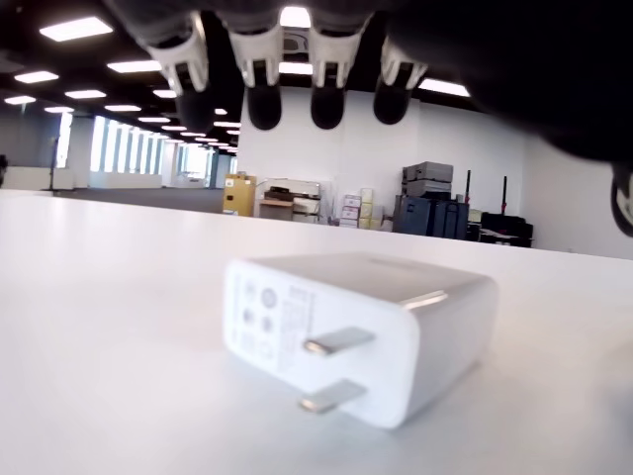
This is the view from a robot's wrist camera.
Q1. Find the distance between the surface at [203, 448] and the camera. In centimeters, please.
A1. 7.0 centimeters

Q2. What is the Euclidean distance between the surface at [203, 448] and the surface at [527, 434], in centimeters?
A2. 7.3 centimeters

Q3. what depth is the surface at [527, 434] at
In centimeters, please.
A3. 7.8 centimeters

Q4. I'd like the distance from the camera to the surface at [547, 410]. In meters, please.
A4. 0.088 meters

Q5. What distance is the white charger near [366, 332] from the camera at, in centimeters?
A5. 8.1 centimeters

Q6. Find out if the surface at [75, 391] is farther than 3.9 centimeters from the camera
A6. yes

